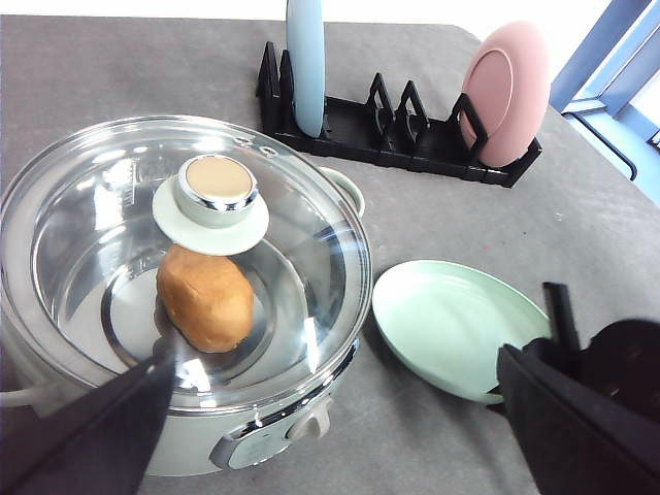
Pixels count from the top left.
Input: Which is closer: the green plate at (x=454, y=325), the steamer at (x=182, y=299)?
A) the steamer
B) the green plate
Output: A
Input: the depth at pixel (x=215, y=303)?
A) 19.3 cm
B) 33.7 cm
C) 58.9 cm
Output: B
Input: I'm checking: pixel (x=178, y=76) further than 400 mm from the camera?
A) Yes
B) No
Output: A
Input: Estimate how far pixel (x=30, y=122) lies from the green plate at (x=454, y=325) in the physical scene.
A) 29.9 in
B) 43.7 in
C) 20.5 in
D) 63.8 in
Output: C
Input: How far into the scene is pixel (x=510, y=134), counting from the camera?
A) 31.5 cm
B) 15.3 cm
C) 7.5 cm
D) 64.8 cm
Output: D
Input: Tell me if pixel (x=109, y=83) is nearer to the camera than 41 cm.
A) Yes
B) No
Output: B
